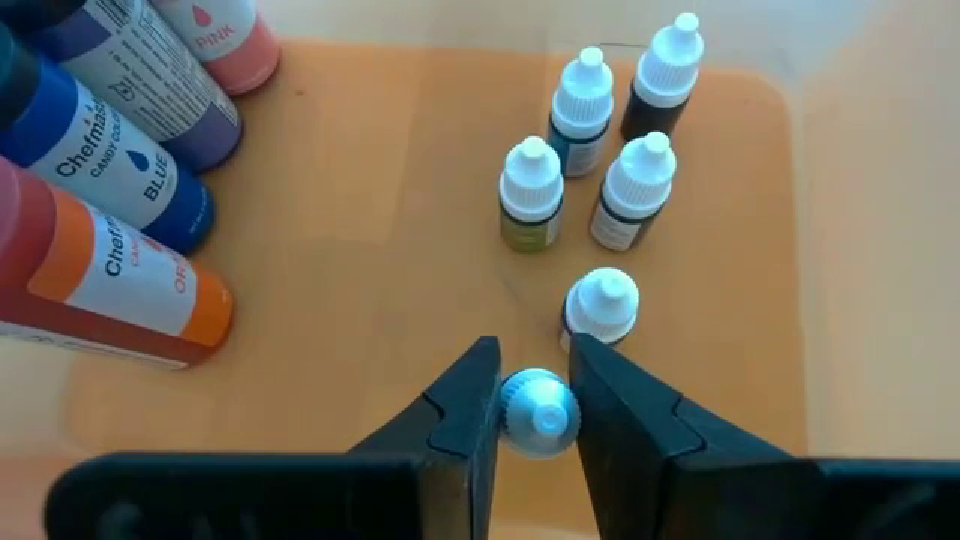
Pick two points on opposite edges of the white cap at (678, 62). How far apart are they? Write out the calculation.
Actual span ≈ 1.4 cm
Endpoints: (650, 48), (696, 71)
Span in pixels = √((696 − 650)² + (71 − 48)²) = 51 px
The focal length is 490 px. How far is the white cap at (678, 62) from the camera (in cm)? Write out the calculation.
Depth = focal length × actual span / span in pixels = 490 × 1.4 / 51 = 13.5 cm
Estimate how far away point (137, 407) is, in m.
0.15
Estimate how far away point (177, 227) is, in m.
0.15
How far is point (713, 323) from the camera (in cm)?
14.8
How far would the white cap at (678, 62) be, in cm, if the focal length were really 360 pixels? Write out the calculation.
Depth = focal length × actual span / span in pixels = 360 × 1.4 / 51 = 9.9 cm
